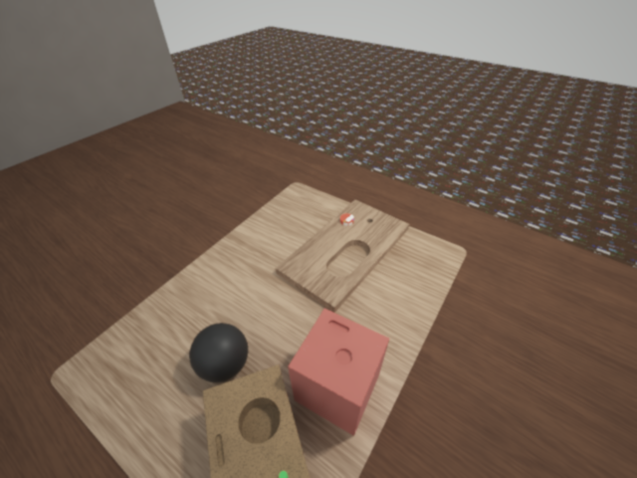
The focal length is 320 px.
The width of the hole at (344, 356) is 1.4 centimeters.
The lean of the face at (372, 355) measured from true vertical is 90 deg.
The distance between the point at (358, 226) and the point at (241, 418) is 29.7 centimeters.
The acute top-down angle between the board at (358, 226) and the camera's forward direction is 40 deg.
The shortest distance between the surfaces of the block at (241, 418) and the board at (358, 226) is 10.1 centimeters.
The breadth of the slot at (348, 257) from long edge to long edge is 3.7 centimeters.
